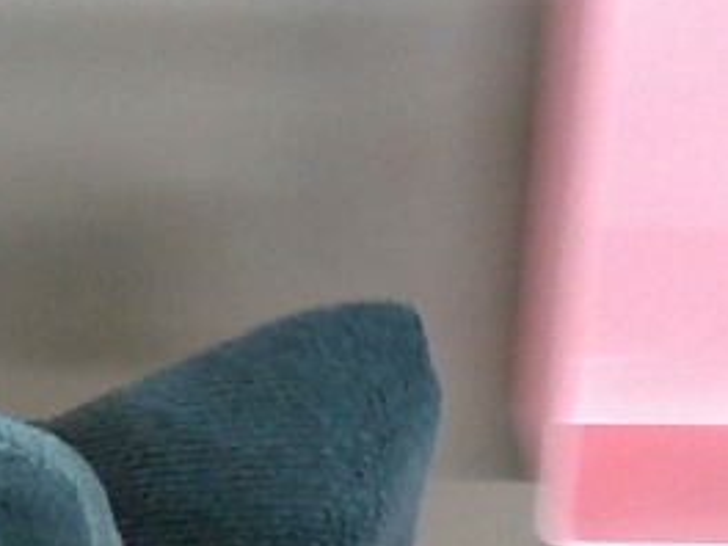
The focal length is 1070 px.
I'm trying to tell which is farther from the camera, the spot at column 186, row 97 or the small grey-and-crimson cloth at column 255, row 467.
the spot at column 186, row 97

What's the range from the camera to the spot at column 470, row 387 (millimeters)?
Maybe 592mm.

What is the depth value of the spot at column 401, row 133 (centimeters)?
I'd say 53.9cm.

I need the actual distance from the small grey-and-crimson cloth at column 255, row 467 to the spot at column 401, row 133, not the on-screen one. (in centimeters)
I'd say 37.4cm.

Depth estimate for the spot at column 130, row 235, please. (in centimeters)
It's about 54.7cm away.

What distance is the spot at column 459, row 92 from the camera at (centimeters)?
The camera is 53.4cm from the spot at column 459, row 92.

